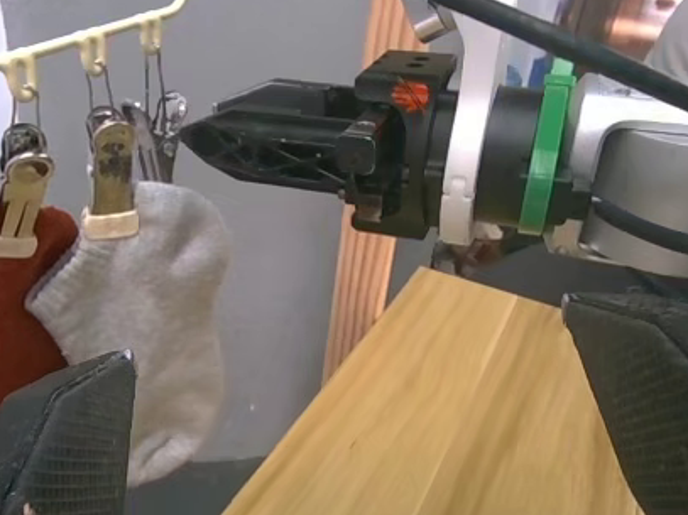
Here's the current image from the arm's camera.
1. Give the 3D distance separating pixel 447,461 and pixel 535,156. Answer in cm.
27.7 cm
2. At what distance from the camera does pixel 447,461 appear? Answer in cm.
44.7 cm
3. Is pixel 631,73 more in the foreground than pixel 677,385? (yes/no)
No
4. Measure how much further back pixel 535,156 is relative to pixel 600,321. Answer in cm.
12.8 cm
